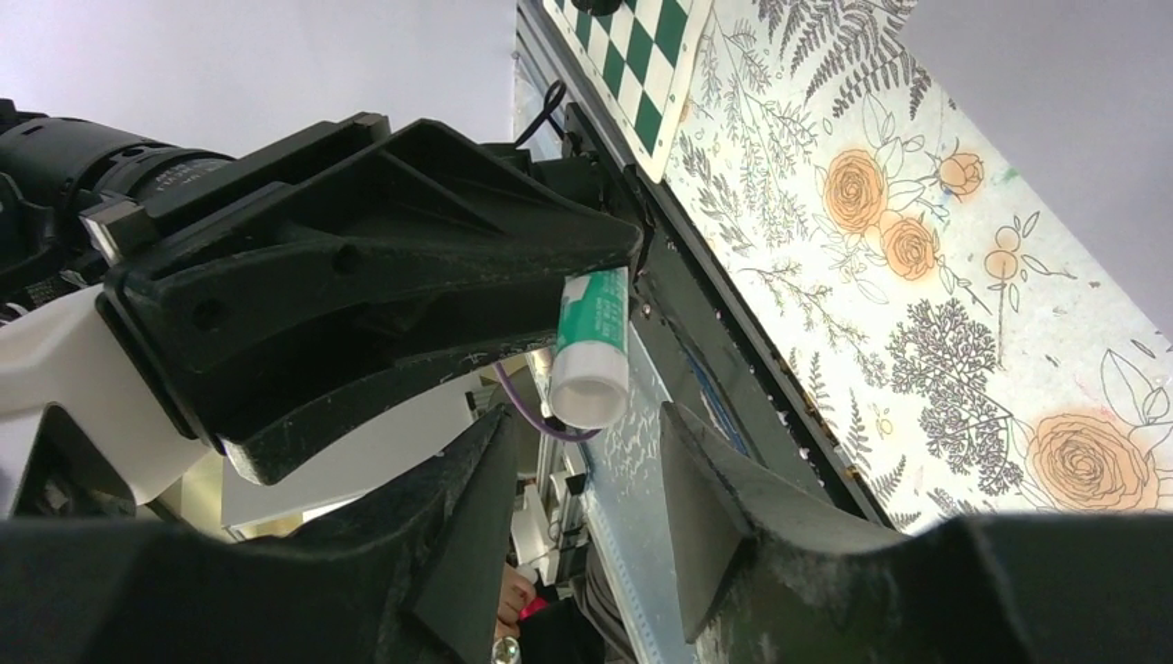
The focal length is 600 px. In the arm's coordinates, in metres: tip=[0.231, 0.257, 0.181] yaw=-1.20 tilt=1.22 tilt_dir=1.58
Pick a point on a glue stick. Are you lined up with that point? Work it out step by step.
Glue stick: at (588, 376)
Where the gripper would land, going straight down: (1070, 292)
Error right in the picture ≈ 0.004 m
Error up in the picture ≈ 0.012 m, after correcting for the viewing angle (in raw pixels, the point is below the landing spot)
Picture right, in the arm's axes = (cos(yaw), sin(yaw)) = (cos(-1.20), sin(-1.20)) = (0.362, -0.932)
Picture up, in the arm's axes = (-sin(yaw), cos(yaw)) = (0.932, 0.362)
Move = error right · picture right + error up · picture up = 0.004 · (0.362, -0.932) + 0.012 · (0.932, 0.362) = (0.013, 0.001) m
New position = tip + move = (0.231, 0.257) + (0.013, 0.001) = (0.244, 0.258) m
Distance to move = √(0.013² + 0.001²) = 0.013 m
Lined up (within 0.02 m)? 0.013 < 0.02, so yes
